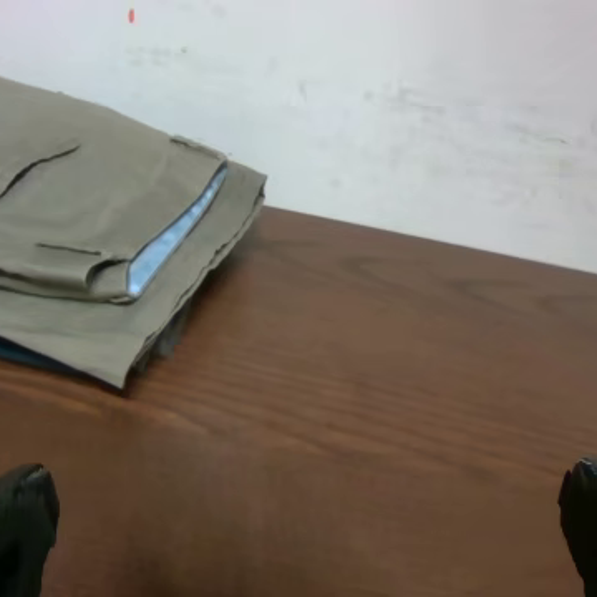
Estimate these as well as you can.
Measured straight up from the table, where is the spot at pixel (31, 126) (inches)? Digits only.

3.2

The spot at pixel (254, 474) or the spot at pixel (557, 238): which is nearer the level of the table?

spot at pixel (254, 474)

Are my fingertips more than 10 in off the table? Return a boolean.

false

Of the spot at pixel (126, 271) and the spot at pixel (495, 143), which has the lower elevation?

spot at pixel (126, 271)

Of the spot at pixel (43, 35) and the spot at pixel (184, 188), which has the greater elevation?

spot at pixel (43, 35)

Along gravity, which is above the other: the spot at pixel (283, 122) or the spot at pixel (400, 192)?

spot at pixel (283, 122)

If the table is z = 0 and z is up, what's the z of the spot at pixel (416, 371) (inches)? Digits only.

0.0

